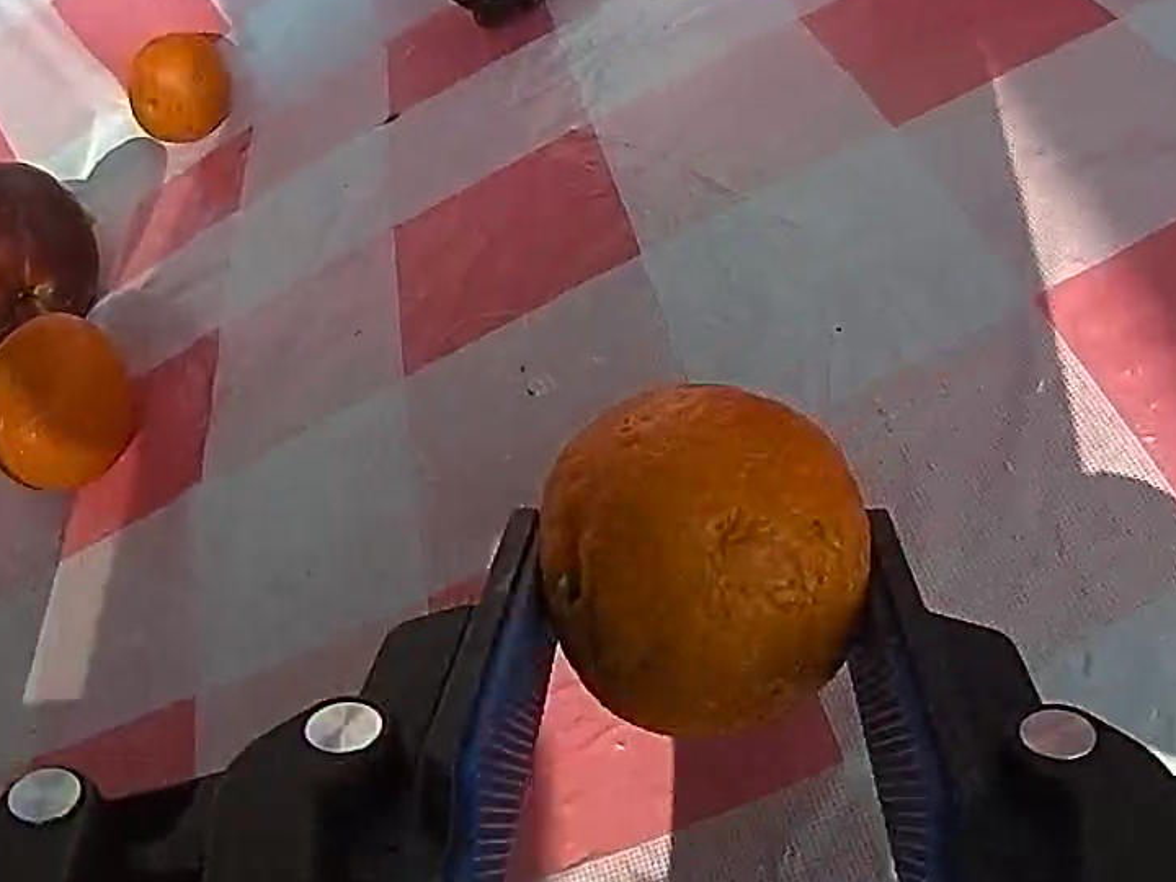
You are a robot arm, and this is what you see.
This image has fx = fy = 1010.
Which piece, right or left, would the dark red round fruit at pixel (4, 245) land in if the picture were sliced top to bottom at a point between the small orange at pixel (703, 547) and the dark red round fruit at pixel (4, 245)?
Left
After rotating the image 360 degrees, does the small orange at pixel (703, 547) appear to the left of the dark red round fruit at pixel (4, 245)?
No
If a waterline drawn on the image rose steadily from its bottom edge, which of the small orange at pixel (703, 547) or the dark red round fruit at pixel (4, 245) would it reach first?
The small orange
